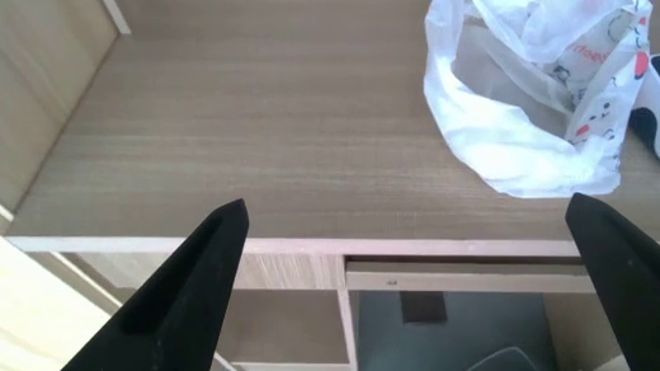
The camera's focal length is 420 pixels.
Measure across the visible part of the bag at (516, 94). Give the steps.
Physical size ≈ 21.8 cm
Edge pixels: (425, 94), (636, 94)
Size in pixels = 636 - 425 = 211 px
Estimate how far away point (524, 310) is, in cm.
111.3
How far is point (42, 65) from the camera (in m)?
0.436
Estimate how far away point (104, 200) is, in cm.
41.0
